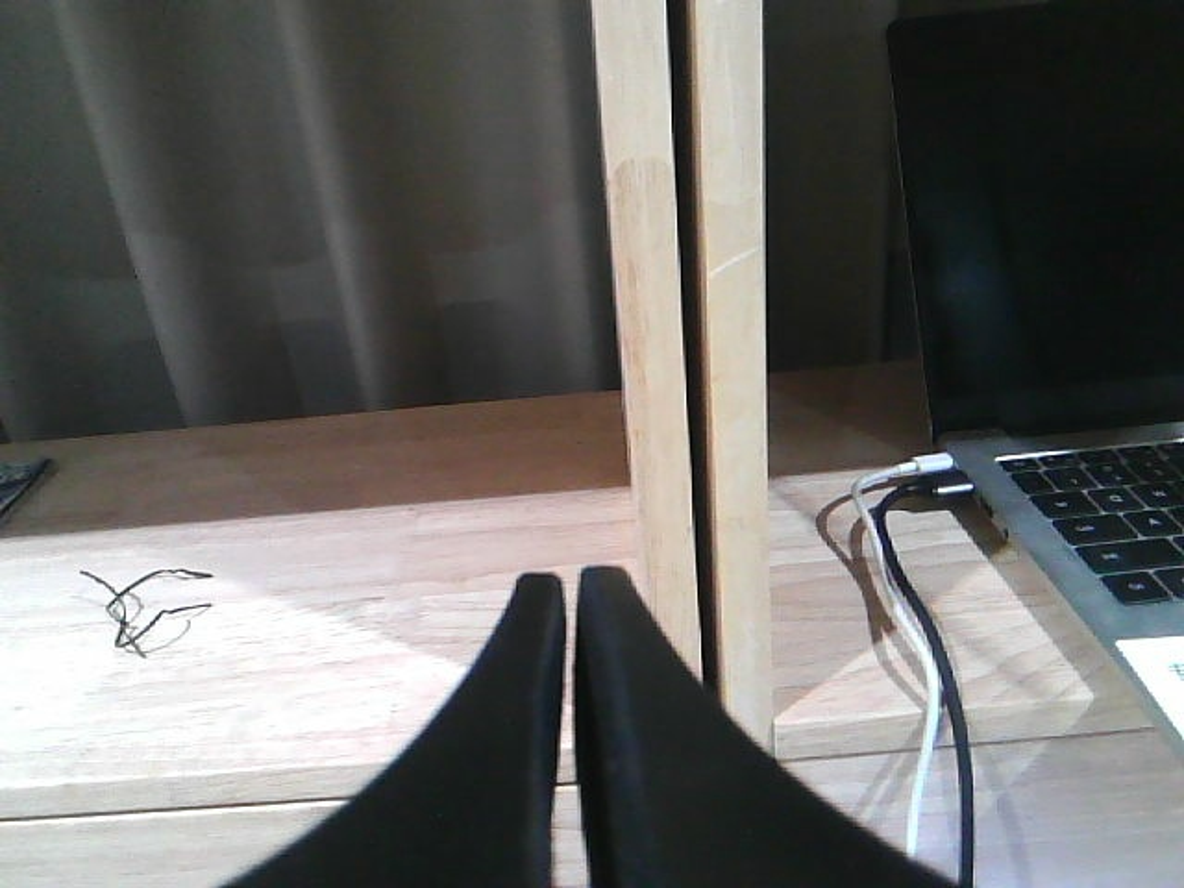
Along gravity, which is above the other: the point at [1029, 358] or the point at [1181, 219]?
the point at [1181, 219]
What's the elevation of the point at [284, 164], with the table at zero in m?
0.154m
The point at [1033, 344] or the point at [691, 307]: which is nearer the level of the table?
the point at [1033, 344]
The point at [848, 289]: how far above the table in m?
0.032m
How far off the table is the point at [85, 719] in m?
0.000m
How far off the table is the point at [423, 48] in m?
0.216m
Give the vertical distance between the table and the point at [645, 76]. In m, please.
0.220m
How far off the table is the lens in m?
0.243m
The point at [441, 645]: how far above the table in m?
0.000m
